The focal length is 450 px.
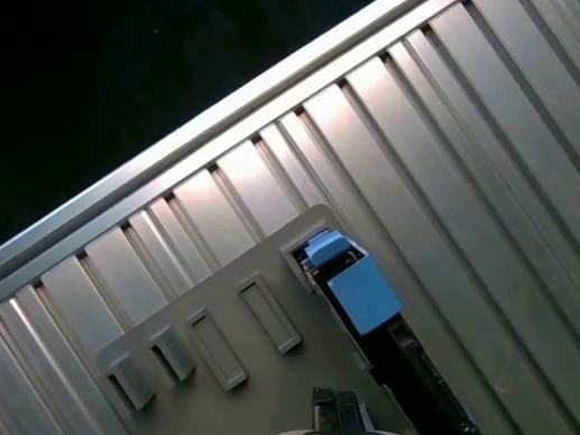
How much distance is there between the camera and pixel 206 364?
0.328 metres

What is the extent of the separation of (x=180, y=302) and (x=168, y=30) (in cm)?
104.6

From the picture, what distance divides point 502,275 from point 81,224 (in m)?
0.324

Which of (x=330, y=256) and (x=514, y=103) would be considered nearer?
(x=330, y=256)

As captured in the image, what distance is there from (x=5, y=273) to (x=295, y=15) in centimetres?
104.3

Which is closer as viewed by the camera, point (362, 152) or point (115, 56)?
point (362, 152)

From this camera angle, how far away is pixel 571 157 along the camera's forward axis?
337mm

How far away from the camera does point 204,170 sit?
34.2 cm

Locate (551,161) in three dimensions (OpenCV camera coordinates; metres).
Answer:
(0.203, -0.043, 0.337)

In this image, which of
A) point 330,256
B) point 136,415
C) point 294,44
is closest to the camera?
point 330,256

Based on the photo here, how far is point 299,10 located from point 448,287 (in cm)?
104.2

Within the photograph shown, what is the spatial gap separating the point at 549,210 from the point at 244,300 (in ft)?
0.797

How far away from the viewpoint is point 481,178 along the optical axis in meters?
0.338

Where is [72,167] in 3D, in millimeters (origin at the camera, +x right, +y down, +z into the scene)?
(-565, -130, 1173)

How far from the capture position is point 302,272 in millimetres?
300

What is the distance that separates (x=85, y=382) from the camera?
33.6 centimetres

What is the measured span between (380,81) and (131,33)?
1.047 metres

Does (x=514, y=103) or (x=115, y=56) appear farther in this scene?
(x=115, y=56)

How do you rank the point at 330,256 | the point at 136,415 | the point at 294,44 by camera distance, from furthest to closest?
the point at 294,44 → the point at 136,415 → the point at 330,256

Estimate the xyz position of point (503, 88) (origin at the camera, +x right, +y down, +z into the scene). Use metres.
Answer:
(0.167, -0.101, 0.341)

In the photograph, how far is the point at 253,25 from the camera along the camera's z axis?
3.871ft

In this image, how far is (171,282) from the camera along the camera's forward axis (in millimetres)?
338

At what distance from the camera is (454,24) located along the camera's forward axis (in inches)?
13.53
